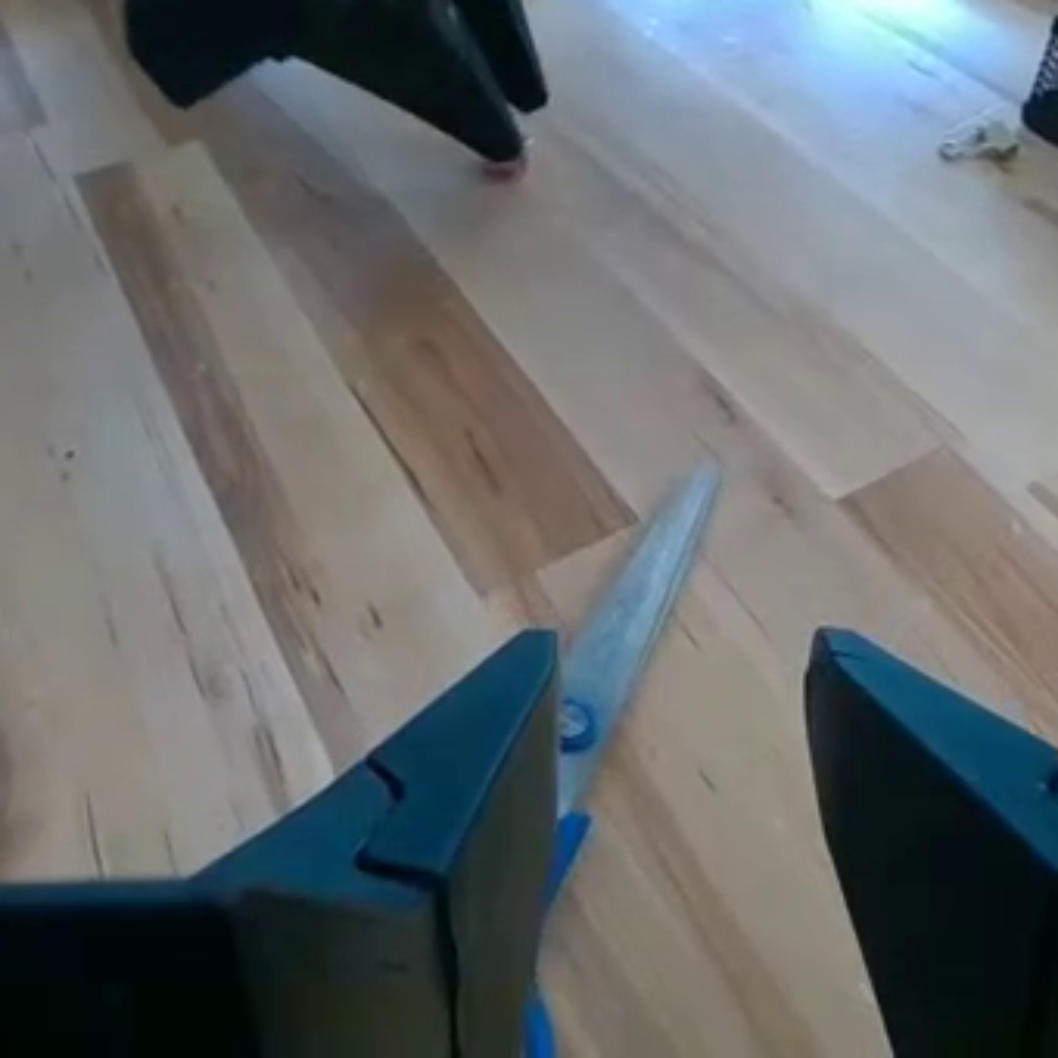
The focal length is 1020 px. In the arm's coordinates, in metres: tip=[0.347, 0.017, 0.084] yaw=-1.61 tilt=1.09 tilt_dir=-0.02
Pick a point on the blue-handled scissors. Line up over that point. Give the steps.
Blue-handled scissors: at (614, 642)
Going straight down, the gripper lands at: (681, 961)
Offset right in the picture: about -0.011 m
Offset up in the picture: about 0.065 m
Picture right, in the arm's axes = (cos(yaw), sin(yaw)) = (cos(-1.61), sin(-1.61)) = (-0.039, -0.999)
Picture up, in the arm's axes = (-sin(yaw), cos(yaw)) = (0.999, -0.039)
Move = offset right * picture right + offset up * picture up = -0.011 * (-0.039, -0.999) + 0.065 * (0.999, -0.039) = (0.065, 0.008) m
Goal = tip + move = (0.347, 0.017) + (0.065, 0.008) = (0.412, 0.025) m
Distance to move = sqrt(0.065^2 + 0.008^2) = 0.065 m
Lined up already (within 0.02 m)? 0.065 >= 0.02, so no
